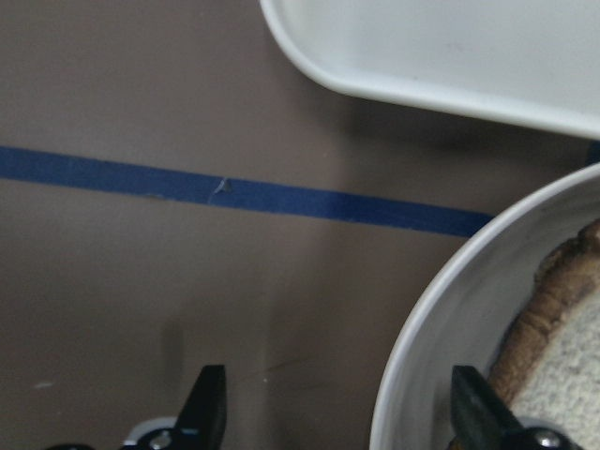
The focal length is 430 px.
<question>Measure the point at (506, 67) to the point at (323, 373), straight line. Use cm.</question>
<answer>12.8 cm</answer>
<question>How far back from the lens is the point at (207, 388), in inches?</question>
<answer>5.2 in</answer>
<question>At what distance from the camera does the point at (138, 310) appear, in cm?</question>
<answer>14.7 cm</answer>
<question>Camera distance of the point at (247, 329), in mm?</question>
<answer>155 mm</answer>
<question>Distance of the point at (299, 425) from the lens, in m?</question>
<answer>0.166 m</answer>
